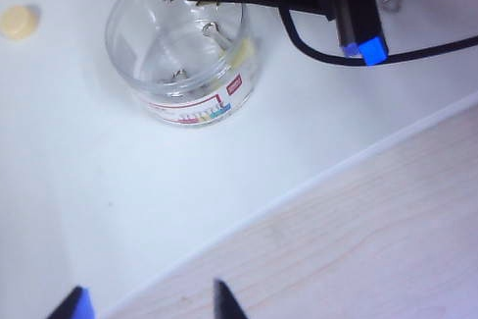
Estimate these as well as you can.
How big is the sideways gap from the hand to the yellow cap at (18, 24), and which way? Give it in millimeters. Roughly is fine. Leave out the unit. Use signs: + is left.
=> 159
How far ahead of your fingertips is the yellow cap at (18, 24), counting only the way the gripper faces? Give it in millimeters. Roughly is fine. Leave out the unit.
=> 340
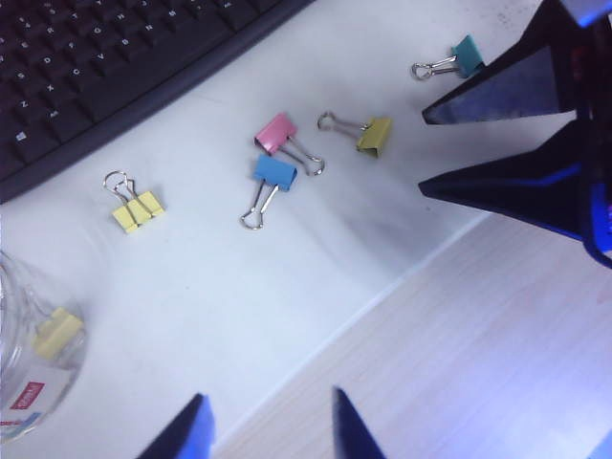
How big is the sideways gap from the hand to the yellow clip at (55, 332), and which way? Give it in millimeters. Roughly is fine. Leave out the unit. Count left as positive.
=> 129
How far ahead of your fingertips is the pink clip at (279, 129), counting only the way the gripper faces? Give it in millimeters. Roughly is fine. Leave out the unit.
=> 224
